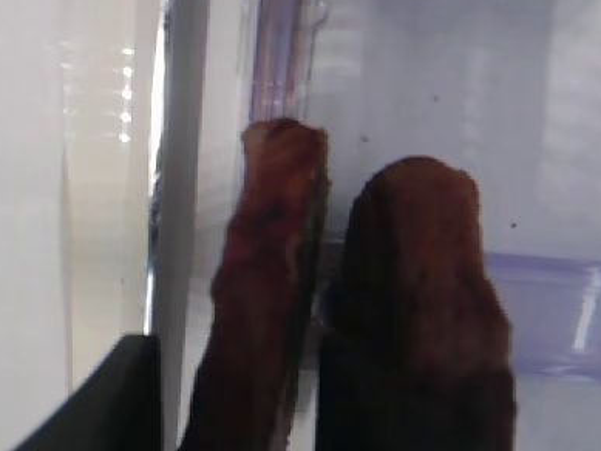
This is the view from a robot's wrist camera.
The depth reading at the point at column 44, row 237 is 7.7 inches.
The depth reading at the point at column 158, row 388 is 4.4 inches.
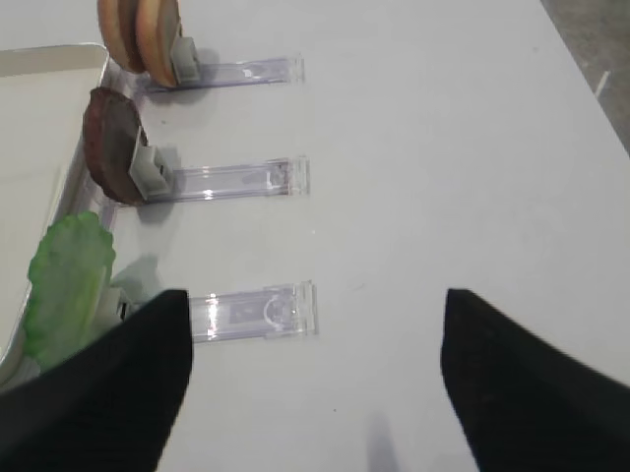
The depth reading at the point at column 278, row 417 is 12.0 inches.
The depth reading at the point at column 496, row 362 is 3.6 inches.
